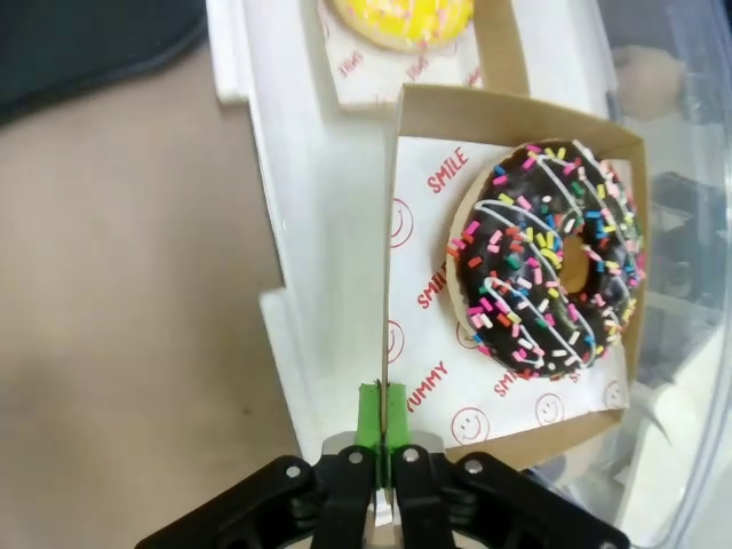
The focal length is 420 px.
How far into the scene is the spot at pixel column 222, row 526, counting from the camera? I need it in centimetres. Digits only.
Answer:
7.5
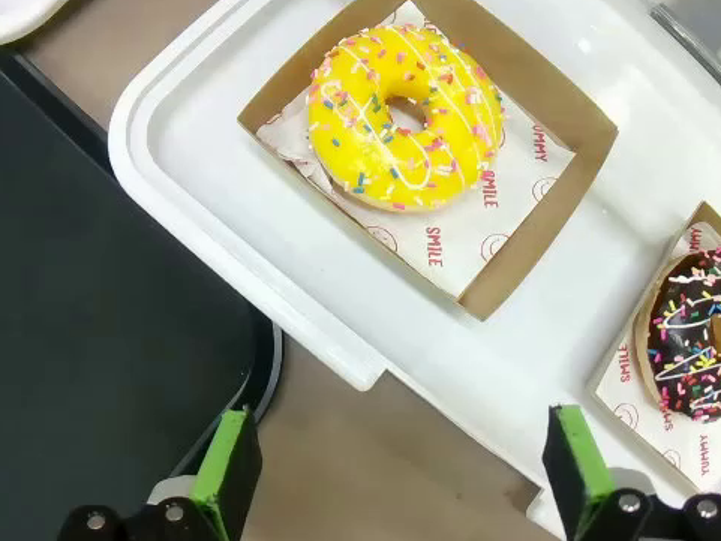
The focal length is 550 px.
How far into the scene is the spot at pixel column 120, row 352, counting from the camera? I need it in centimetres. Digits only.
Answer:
25.6
